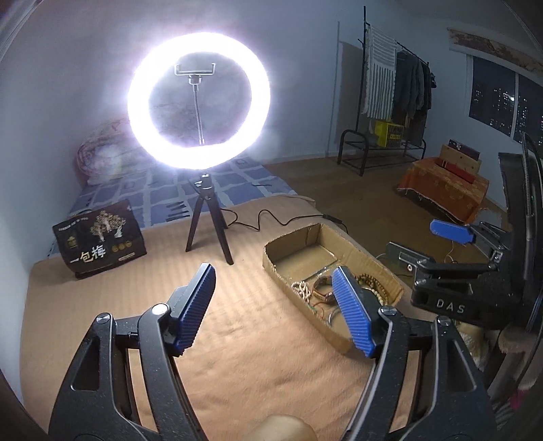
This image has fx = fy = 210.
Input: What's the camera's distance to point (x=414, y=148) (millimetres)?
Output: Maybe 2300 mm.
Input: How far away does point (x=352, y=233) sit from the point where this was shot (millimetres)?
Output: Point (x=352, y=233) sits about 1089 mm away.
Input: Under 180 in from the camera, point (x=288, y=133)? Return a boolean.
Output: true
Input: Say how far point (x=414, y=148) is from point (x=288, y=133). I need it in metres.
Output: That's roughly 1.891 m.
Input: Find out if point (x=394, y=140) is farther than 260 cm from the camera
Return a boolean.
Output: false
